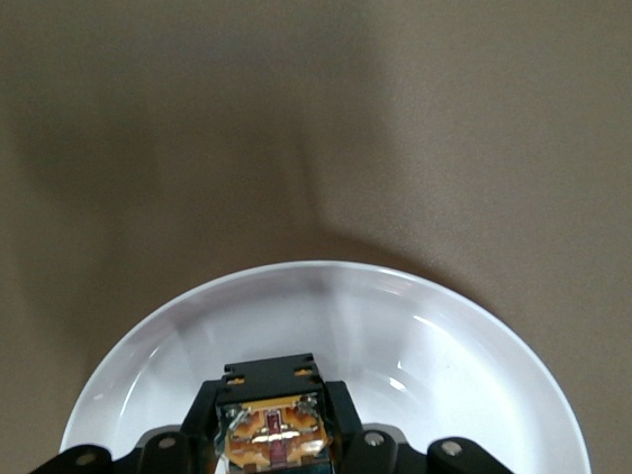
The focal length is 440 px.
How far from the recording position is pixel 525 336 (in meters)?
0.16

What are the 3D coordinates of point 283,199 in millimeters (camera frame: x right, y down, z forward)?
(-11, -13, 152)

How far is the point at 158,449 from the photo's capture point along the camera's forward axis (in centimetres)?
11.0

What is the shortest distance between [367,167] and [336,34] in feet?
0.15

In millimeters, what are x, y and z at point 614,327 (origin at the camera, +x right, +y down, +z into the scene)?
(108, 33, 159)

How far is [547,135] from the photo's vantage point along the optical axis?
149 millimetres

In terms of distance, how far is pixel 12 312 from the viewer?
0.16 metres

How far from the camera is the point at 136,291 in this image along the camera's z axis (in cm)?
15.6

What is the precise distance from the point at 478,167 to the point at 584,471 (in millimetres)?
109

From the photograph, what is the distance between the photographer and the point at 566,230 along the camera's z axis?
6.07 inches

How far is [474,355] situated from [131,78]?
15.2 centimetres

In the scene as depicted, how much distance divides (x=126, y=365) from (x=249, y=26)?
0.12m

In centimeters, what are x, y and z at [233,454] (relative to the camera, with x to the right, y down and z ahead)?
(-2.5, 6.5, 12.8)

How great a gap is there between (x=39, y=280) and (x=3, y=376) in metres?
0.04

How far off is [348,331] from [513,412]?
0.07m

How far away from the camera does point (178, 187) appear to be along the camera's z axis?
5.94 inches

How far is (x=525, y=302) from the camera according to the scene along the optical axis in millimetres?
158

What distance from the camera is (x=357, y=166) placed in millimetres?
150
